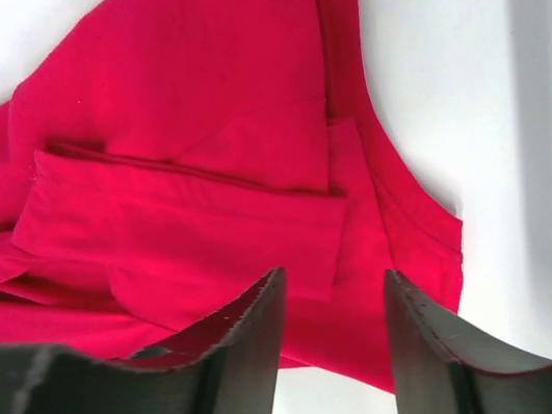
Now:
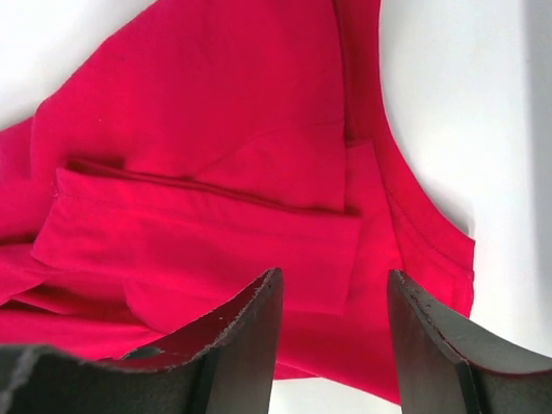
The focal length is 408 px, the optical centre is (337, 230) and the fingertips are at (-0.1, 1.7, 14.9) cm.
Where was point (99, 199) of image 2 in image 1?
[79, 183]
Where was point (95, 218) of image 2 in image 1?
[76, 203]
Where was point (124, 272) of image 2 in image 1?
[107, 259]
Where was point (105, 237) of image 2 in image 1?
[87, 223]
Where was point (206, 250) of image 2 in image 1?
[191, 235]
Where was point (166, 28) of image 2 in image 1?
[143, 5]
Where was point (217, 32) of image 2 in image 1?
[195, 9]
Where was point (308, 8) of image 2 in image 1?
out of view
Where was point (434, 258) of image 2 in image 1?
[420, 240]
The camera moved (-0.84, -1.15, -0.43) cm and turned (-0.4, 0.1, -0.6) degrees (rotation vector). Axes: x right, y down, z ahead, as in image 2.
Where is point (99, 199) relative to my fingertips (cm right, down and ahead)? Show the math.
Same point in image 1: (79, 183)
Lens distortion: small
Corrected for the turn = (79, 183) rotated by (0.4, -0.1, 0.6) degrees = (78, 177)
Parallax in y = 177 - 199 = -22 px
Pixels from centre = 177 - 230 = -53 px
Depth = (focal length * move down - pixels from centre * move ahead) / parallax = (408 * (-1.15) - (-53) * (-0.43)) / (-22) = (-469.2 - 22.79) / (-22) = -491.99 / (-22) = 22.4 cm
Right of the camera = (x - centre x) * depth / focal length = (99 - 337) * 22.4 / 408 = -13.1 cm
Down from the camera = (y - centre y) * depth / focal length = (199 - 230) * 22.4 / 408 = -1.7 cm
From the fingertips = (right, down, depth) - fingertips = (-13.1, -1.7, 22.4) - (-0.1, 1.7, 14.9) = (-13.0, -3.4, 7.5) cm
Would the fingertips close on that exact spot? no
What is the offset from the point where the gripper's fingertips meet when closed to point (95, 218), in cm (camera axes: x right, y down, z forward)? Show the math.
Same point in image 1: (76, 203)
Lens distortion: small
Corrected for the turn = (76, 203) rotated by (0.4, -0.1, 0.6) degrees = (75, 197)
Parallax in y = 197 - 218 = -21 px
Pixels from centre = 197 - 230 = -33 px
Depth = (focal length * move down - pixels from centre * move ahead) / parallax = (408 * (-1.15) - (-33) * (-0.43)) / (-21) = (-469.2 - 14.19) / (-21) = -483.39 / (-21) = 23.0 cm
Right of the camera ~ -13.8 cm
Down from the camera ~ -0.7 cm
From the fingertips = (right, down, depth) - fingertips = (-13.8, -0.7, 23.0) - (-0.1, 1.7, 14.9) = (-13.7, -2.4, 8.1) cm
Would the fingertips close on that exact spot? no
